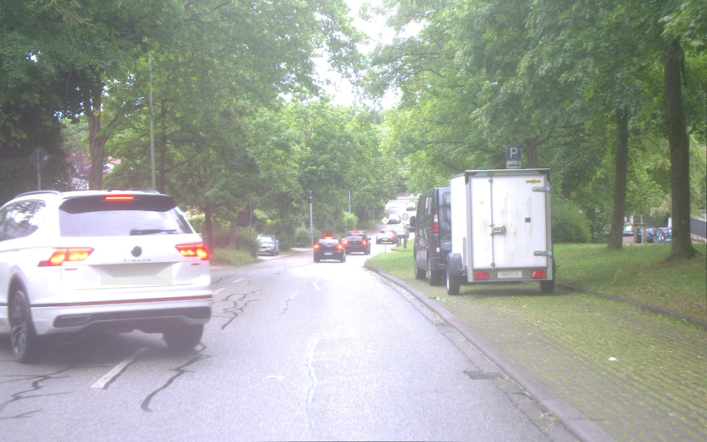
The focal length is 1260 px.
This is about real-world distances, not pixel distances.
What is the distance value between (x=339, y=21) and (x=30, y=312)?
21.5 meters

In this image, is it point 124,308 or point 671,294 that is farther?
point 671,294

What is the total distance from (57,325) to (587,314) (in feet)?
24.7

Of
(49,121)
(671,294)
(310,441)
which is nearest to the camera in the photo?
(310,441)

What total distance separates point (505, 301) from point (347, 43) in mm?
16949

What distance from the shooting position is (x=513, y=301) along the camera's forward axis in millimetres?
19137

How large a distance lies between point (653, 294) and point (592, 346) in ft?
18.1

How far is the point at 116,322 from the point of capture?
1130cm

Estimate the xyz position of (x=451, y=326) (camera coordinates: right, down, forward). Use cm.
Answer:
(125, 137, 1580)

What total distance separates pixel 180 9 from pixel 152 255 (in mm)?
21995

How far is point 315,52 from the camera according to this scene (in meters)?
30.1

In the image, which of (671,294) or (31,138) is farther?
(31,138)

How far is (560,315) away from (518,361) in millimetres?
4689

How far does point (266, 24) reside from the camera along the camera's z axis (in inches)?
1238

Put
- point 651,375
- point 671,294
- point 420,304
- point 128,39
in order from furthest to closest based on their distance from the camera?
1. point 128,39
2. point 420,304
3. point 671,294
4. point 651,375

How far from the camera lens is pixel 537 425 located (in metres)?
8.68

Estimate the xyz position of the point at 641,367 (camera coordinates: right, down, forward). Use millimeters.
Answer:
(2554, 1320, 11088)

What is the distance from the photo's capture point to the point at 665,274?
20.3 meters

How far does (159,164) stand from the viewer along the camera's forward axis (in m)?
55.8

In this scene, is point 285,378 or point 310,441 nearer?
point 310,441

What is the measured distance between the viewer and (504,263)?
66.6 feet

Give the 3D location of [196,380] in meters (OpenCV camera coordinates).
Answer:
(-1.31, 1.37, 10.66)

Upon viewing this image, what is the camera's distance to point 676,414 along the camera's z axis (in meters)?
8.86
